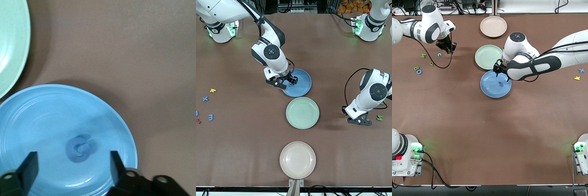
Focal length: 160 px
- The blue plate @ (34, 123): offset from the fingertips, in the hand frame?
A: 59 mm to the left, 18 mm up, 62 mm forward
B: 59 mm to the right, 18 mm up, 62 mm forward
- A
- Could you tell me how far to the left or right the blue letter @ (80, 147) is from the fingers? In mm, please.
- 5 mm to the right
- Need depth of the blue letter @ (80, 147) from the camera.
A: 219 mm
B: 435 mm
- A
